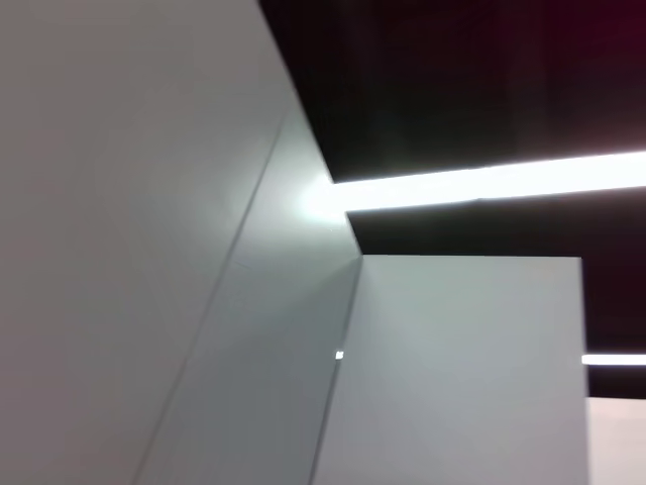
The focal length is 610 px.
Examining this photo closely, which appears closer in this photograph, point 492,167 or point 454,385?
point 454,385

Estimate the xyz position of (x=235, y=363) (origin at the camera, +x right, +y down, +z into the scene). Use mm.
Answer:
(-97, 142, 739)

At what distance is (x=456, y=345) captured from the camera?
40.17 inches

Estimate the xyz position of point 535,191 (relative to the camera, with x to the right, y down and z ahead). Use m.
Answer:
(0.948, -0.233, 2.678)

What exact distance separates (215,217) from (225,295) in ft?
0.306

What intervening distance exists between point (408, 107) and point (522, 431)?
1.859 meters

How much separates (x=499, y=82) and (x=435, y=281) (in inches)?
58.44

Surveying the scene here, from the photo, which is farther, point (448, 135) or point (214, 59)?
point (448, 135)

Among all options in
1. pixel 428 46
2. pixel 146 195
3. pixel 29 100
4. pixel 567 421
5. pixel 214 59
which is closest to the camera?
pixel 29 100

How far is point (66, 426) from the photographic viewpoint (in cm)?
49.5

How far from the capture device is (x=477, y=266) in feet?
3.647

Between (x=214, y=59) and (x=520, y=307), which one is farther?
(x=520, y=307)

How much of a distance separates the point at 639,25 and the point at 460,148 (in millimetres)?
820

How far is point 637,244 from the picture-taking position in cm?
275.3

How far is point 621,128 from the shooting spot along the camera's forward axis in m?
2.379

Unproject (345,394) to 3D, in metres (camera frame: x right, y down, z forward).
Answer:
(0.049, 0.246, 1.016)

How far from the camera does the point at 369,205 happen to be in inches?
118.33

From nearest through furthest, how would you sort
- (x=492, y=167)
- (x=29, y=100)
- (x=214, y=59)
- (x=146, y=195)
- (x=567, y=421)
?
(x=29, y=100), (x=146, y=195), (x=214, y=59), (x=567, y=421), (x=492, y=167)

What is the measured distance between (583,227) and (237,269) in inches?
94.25

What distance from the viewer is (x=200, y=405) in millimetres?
667

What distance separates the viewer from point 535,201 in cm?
271.7

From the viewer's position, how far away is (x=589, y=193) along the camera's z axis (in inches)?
102.31

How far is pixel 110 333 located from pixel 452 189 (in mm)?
2409
